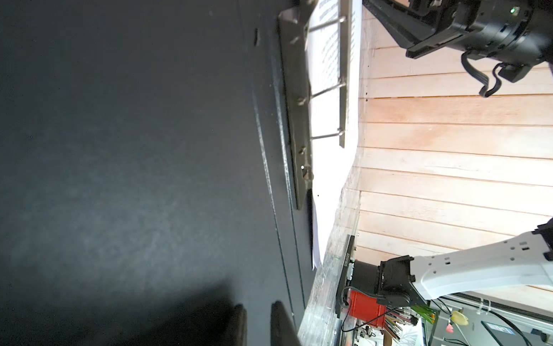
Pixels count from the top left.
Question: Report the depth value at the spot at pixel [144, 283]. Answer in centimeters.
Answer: Somewhere near 5.1 centimeters.

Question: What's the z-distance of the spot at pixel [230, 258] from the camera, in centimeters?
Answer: Approximately 8.3 centimeters.

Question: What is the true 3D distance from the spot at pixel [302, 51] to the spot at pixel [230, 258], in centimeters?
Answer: That's roughly 7.4 centimeters.

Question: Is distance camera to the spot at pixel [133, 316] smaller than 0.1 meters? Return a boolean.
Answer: true

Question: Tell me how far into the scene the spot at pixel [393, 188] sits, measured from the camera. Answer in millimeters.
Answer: It's roughly 790 millimeters from the lens.

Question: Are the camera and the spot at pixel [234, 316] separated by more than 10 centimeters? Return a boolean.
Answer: false

